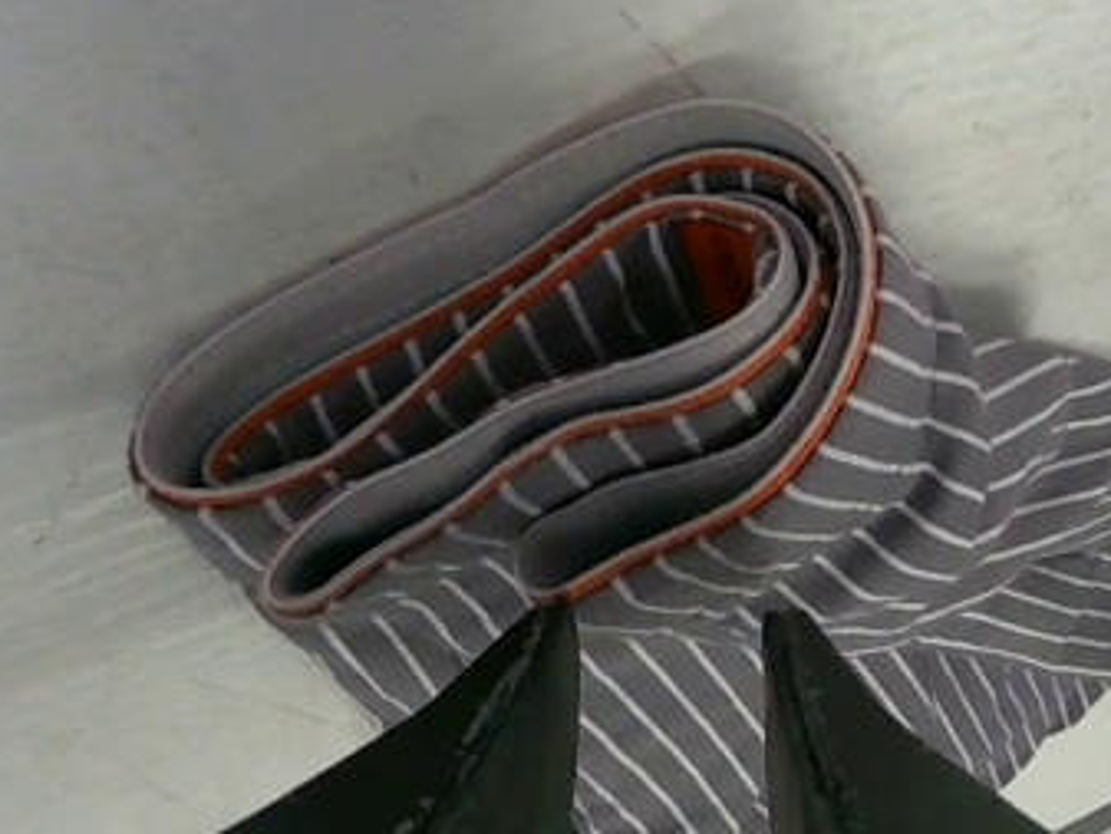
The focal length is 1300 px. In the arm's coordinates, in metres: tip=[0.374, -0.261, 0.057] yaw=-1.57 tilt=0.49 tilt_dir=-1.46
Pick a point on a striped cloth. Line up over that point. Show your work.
Striped cloth: pixel (654, 384)
Where the gripper would land: (633, 559)
Gap right in the image ≈ 0.007 m
Gap up in the image ≈ 0.021 m
Image right, in the arm's axes = (cos(yaw), sin(yaw)) = (cos(-1.57), sin(-1.57)) = (0.001, -1.000)
Image up, in the arm's axes = (-sin(yaw), cos(yaw)) = (1.000, 0.001)
Move = gap right × image right + gap up × image up = 0.007 × (0.001, -1.000) + 0.021 × (1.000, 0.001) = (0.021, -0.007) m
Target = tip + move = (0.374, -0.261) + (0.021, -0.007) = (0.395, -0.268) m
Distance to move = √(0.021² + (-0.007)²) = 0.022 m
Already lined up (within 0.02 m)? 0.022 ≥ 0.02, so no
